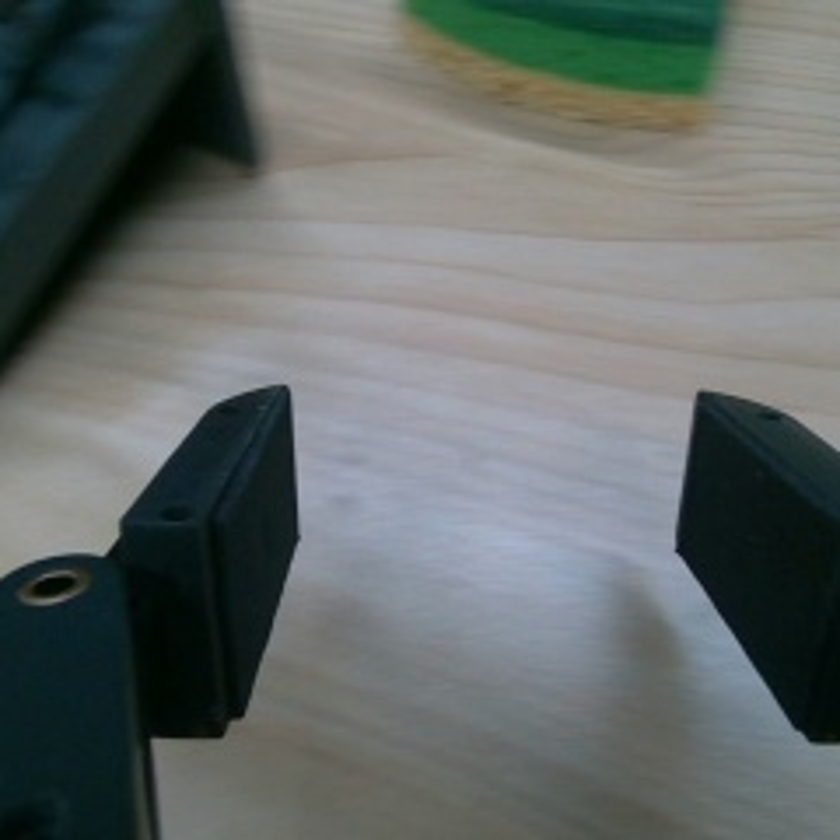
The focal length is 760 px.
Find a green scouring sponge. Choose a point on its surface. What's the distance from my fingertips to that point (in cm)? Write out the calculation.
Where the fingertips would meet: at (488, 478), depth ~ 11.2 cm
Green scouring sponge: at (593, 61), depth ~ 16.4 cm
Ahead = object depth - fingertip depth = 16.4 - 11.2 = 5.2 cm
Right of the fingertips ~ 2.7 cm
Down from the fingertips ~ -8.7 cm
Straight-line distance = sqrt(ahead**2 + right**2 + down**2) = sqrt(5.2**2 + 2.7**2 + (-8.7)**2) = 10.5 cm
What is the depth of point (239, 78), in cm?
15.0
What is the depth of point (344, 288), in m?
0.149
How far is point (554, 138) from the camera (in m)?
0.172
